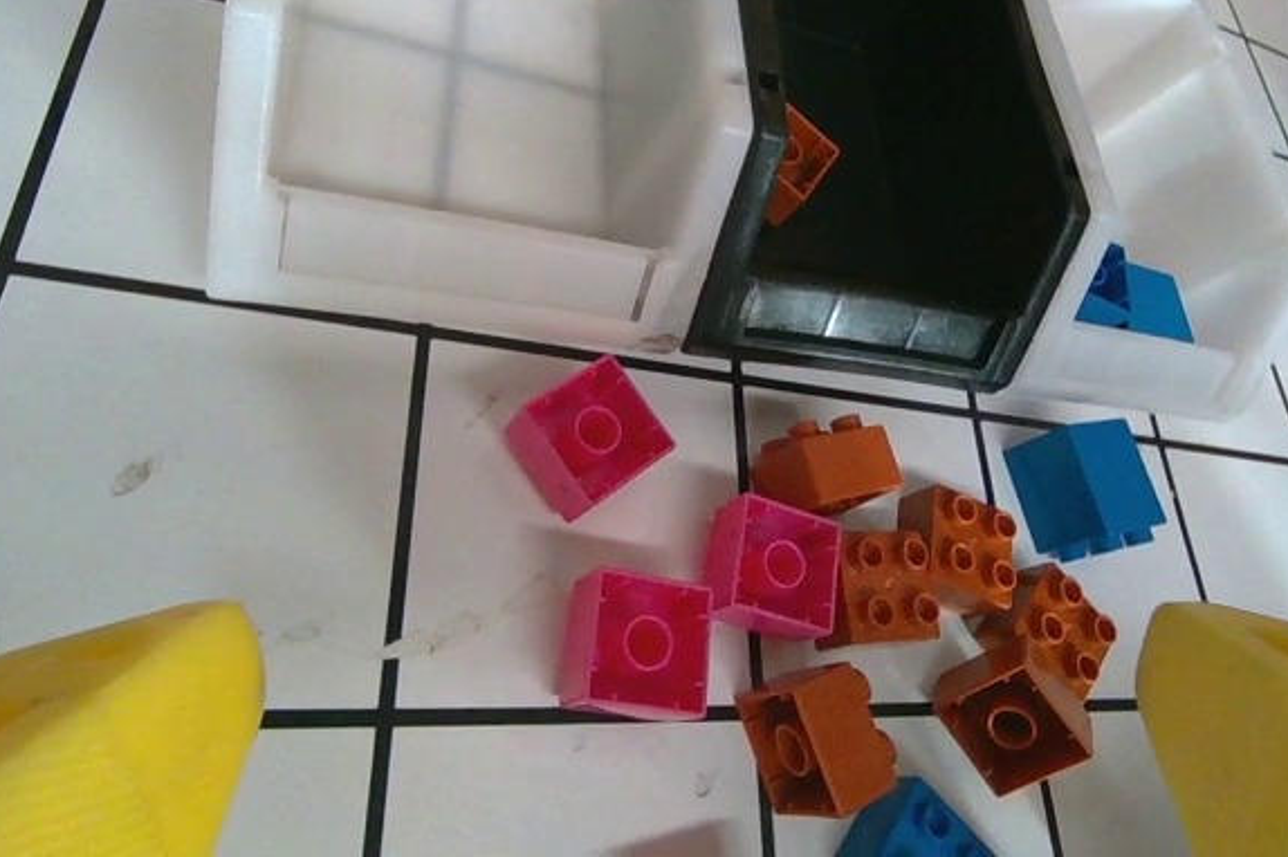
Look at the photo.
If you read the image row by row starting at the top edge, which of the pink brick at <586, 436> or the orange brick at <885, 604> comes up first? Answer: the pink brick
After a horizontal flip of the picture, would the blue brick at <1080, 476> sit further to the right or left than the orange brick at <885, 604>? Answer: left
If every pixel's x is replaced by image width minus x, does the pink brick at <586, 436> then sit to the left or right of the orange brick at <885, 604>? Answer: right
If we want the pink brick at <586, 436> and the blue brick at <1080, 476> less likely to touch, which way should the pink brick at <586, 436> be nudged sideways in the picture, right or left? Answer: left
